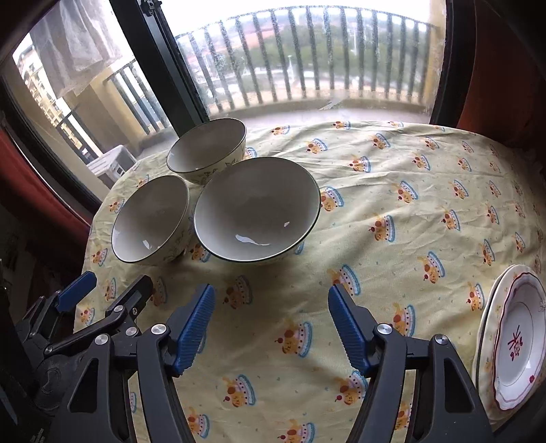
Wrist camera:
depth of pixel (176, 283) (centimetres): 24.6
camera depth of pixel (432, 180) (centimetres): 25.0
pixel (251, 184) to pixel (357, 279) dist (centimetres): 16.1
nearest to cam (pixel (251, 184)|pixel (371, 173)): pixel (251, 184)
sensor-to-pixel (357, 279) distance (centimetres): 21.2
